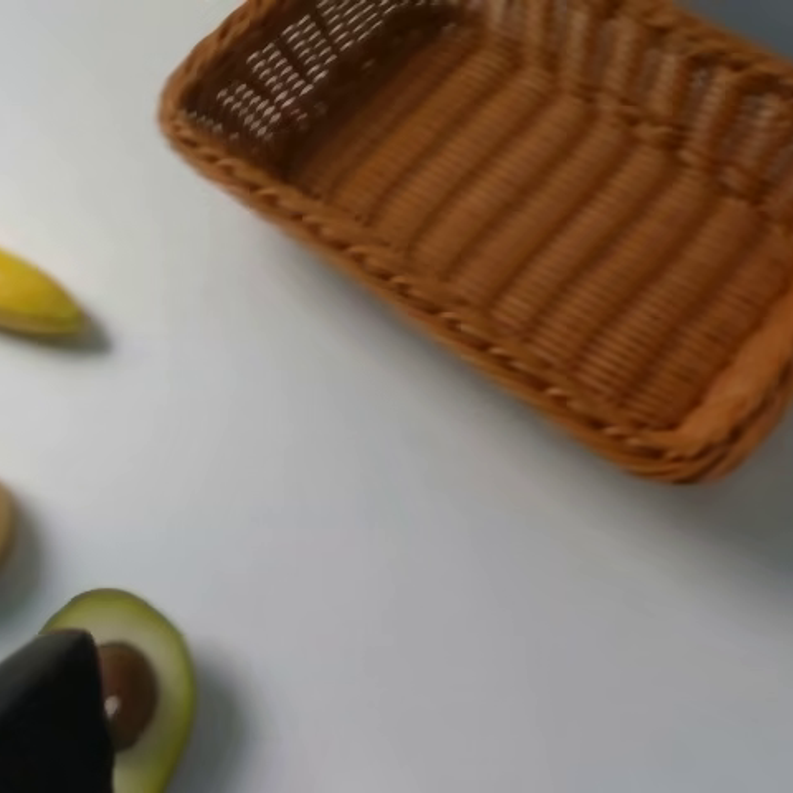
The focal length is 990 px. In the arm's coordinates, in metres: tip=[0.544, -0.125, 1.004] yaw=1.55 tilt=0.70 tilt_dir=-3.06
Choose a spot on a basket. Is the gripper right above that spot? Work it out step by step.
Basket: at (620, 205)
Going straight down, the gripper lands at: (531, 700)
Offset right in the image ≈ 0.048 m
Offset up in the image ≈ 0.224 m
Image right, in the arm's axes = (cos(yaw), sin(yaw)) = (cos(1.55), sin(1.55)) = (0.021, 1.000)
Image up, in the arm's axes = (-sin(yaw), cos(yaw)) = (-1.000, 0.021)
Move = offset right × image right + offset up × image up = 0.048 × (0.021, 1.000) + 0.224 × (-1.000, 0.021) = (-0.223, 0.053) m
Target = tip + move = (0.544, -0.125) + (-0.223, 0.053) = (0.321, -0.072) m
Length of the move = √((-0.223)² + 0.053²) = 0.229 m
Lined up (within 0.02 m)? 0.229 ≥ 0.02, so no
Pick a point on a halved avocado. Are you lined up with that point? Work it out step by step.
Halved avocado: at (118, 618)
Going straight down, the gripper lands at: (531, 700)
Offset right in the image ≈ -0.157 m
Offset up in the image ≈ 0.032 m
Image right, in the arm's axes = (cos(yaw), sin(yaw)) = (cos(1.55), sin(1.55)) = (0.021, 1.000)
Image up, in the arm's axes = (-sin(yaw), cos(yaw)) = (-1.000, 0.021)
Move = offset right × image right + offset up × image up = -0.157 × (0.021, 1.000) + 0.032 × (-1.000, 0.021) = (-0.035, -0.156) m
Target = tip + move = (0.544, -0.125) + (-0.035, -0.156) = (0.509, -0.281) m
Length of the move = √((-0.035)² + (-0.156)²) = 0.160 m
Lined up (within 0.02 m)? 0.160 ≥ 0.02, so no
